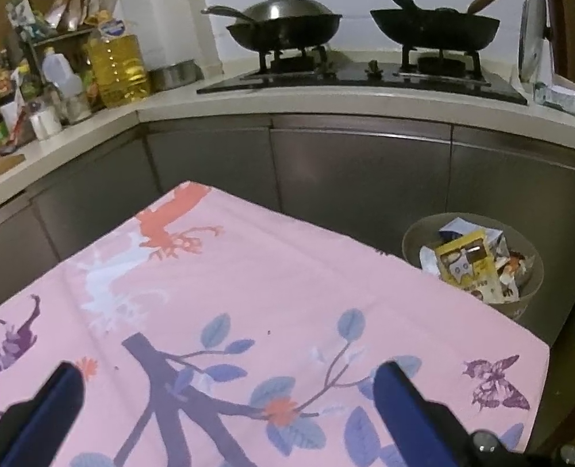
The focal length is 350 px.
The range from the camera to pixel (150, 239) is 19.2 inches.
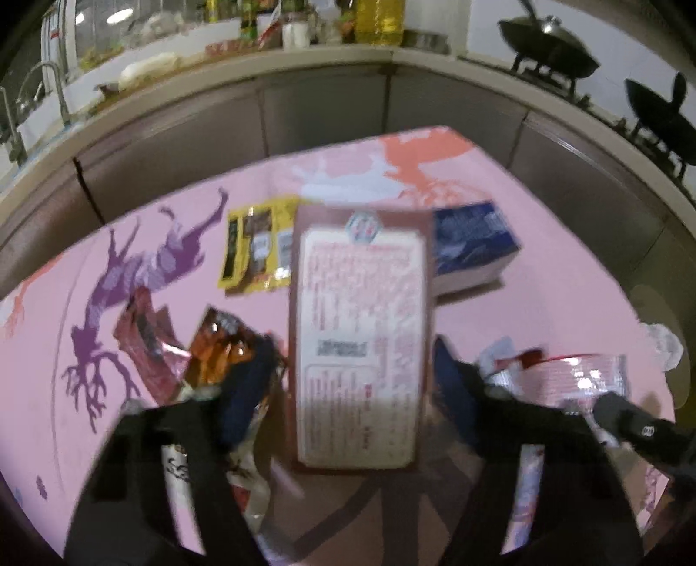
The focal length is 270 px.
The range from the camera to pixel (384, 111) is 26.2 inches.
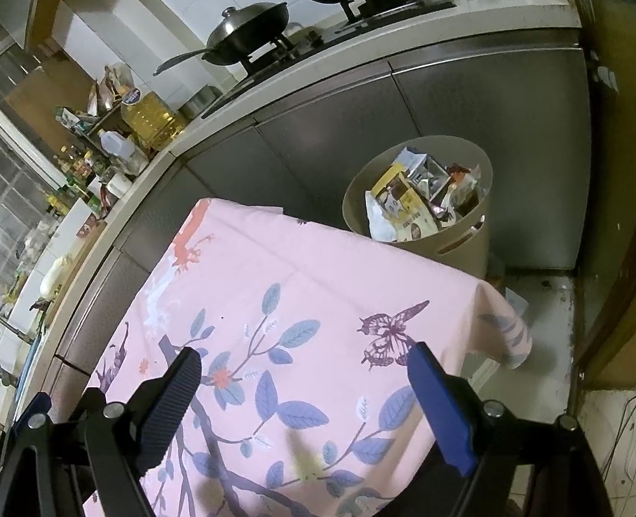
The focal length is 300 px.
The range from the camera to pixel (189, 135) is 30.6 inches.
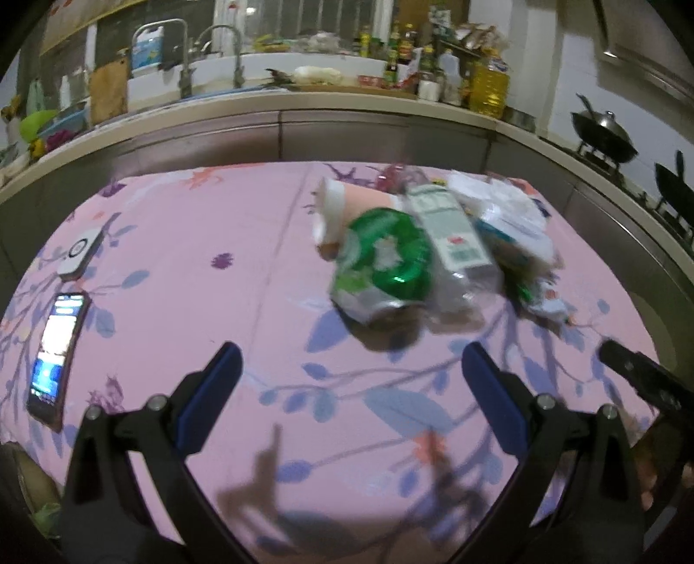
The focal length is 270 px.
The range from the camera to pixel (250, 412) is 6.4 inches.
